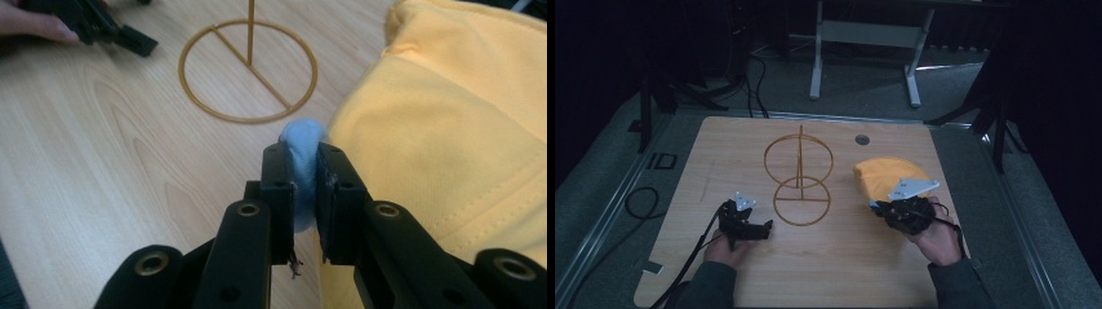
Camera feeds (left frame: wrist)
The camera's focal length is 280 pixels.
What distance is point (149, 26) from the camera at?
Somewhere near 0.345 metres.
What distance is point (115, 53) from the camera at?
Somewhere near 0.322 metres.
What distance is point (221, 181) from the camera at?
Somewhere near 0.266 metres.
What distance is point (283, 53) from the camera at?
Somewhere near 0.346 metres.
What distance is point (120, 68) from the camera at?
Somewhere near 0.313 metres.
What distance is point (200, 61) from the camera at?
Somewhere near 0.327 metres.
